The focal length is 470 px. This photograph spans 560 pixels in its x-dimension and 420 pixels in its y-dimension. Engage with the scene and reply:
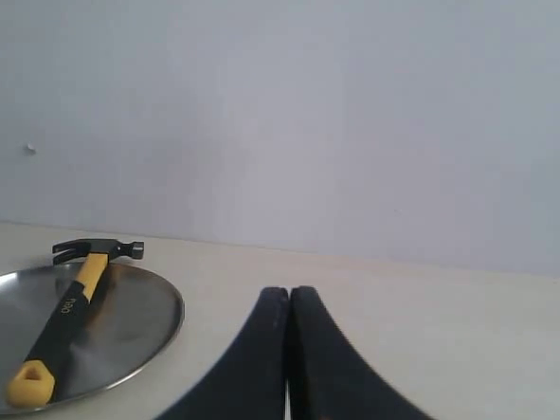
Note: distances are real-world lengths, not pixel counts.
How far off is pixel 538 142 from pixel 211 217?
1.510 ft

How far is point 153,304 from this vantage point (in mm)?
547

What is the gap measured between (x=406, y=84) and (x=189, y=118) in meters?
0.29

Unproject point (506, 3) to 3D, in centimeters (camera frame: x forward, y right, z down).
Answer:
(54.4, 26.7, -24.4)

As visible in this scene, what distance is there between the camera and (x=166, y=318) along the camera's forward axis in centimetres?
52.3

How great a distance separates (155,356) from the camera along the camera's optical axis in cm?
45.4

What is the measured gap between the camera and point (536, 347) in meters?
0.52

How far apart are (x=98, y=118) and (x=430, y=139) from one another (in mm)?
460

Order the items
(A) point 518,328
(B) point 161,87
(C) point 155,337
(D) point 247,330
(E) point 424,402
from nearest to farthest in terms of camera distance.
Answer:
(D) point 247,330, (E) point 424,402, (C) point 155,337, (A) point 518,328, (B) point 161,87

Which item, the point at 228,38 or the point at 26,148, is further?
the point at 26,148

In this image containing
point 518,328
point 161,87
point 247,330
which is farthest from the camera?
point 161,87

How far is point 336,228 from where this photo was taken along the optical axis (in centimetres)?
68.5

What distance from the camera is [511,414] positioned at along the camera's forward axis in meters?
0.43

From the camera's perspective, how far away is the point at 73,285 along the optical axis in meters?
0.54

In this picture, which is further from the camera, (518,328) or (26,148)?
(26,148)

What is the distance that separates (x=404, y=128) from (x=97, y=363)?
1.485 feet

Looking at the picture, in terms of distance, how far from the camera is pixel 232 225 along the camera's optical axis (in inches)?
27.76

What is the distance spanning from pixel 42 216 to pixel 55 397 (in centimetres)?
39.3

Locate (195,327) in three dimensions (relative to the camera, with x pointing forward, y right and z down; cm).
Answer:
(52.4, -9.3, 12.9)

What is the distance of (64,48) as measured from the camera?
626 millimetres

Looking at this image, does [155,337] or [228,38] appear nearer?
[155,337]

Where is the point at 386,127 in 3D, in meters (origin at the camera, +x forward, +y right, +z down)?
(0.618, 0.142, -0.110)

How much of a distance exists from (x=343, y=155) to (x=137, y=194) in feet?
1.02
